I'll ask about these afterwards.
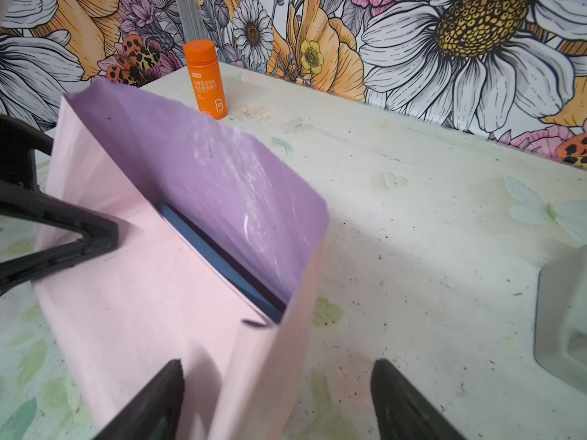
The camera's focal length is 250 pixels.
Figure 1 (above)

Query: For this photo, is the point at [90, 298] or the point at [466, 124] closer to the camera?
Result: The point at [90, 298]
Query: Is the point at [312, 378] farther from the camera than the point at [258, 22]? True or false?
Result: False
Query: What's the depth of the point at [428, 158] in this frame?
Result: 40.1cm
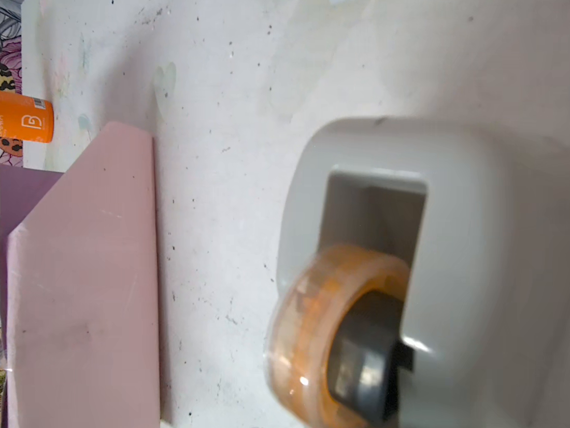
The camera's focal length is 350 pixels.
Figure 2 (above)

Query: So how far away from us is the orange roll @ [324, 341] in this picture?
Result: 6.6cm
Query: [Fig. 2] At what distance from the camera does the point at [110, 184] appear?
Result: 22.9cm
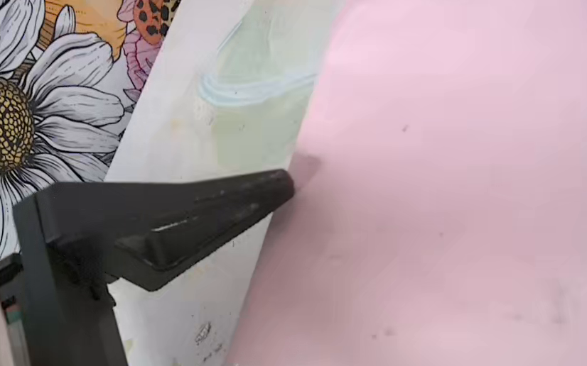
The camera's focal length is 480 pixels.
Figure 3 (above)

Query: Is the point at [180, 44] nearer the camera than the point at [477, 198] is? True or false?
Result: False
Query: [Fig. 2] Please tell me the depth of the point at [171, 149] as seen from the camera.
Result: 23.8cm
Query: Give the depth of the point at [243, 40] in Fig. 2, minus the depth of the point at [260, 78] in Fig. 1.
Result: -40.3cm
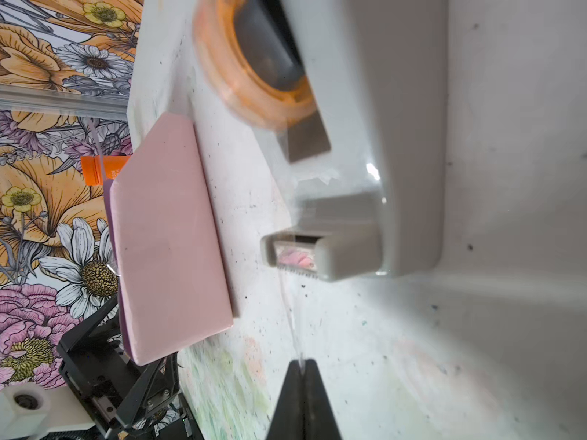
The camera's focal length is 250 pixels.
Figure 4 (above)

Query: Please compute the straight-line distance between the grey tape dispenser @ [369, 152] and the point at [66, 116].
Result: 93.4cm
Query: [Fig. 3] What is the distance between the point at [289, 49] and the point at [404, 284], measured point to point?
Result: 28.7cm
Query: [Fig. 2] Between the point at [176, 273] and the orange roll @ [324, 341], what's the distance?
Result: 18.3cm
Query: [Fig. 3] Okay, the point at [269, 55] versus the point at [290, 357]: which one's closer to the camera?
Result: The point at [290, 357]
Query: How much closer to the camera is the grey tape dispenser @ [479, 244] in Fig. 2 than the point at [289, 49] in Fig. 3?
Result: 32.6cm
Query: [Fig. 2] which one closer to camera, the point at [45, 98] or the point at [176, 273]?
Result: The point at [176, 273]
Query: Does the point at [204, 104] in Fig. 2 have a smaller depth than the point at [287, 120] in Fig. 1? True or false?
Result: True
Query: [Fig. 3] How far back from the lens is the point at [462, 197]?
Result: 11.7cm
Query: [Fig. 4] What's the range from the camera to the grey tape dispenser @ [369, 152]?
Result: 6.2cm
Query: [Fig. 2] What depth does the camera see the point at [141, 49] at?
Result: 27.4cm
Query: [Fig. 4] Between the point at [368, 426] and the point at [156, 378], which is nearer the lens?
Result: The point at [368, 426]
